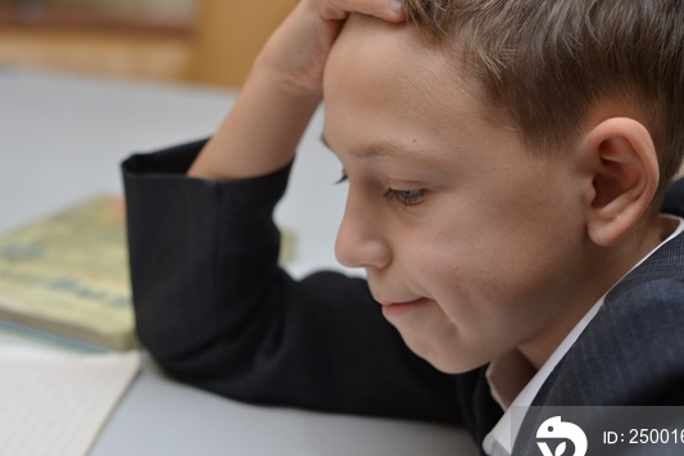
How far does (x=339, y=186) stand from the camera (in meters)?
1.16

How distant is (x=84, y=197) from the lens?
3.85 ft

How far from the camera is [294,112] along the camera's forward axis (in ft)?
2.45

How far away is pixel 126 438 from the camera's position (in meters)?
0.69

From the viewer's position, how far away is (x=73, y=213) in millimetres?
1092

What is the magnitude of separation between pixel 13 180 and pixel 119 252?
12.5 inches

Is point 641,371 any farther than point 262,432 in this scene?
No

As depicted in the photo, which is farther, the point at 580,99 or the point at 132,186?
the point at 132,186

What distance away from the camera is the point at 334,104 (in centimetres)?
59

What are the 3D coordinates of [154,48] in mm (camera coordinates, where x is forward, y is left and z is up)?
(2176, 399, 382)

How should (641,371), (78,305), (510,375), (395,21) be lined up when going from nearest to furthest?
(641,371) → (395,21) → (510,375) → (78,305)

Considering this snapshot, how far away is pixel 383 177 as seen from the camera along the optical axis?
0.57 m

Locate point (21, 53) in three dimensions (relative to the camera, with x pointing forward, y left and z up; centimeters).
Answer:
(213, 67, 37)

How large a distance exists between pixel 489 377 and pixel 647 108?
0.21 m

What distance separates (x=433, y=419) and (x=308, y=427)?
90 mm

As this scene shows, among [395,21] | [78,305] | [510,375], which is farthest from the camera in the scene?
[78,305]

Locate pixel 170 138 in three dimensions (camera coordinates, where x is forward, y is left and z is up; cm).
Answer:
(141, 24, 12)

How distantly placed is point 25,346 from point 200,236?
0.59 feet

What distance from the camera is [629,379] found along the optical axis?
0.47m

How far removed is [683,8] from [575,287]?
16 centimetres

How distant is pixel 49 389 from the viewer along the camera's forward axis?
73 cm

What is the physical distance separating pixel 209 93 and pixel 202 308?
0.97 meters
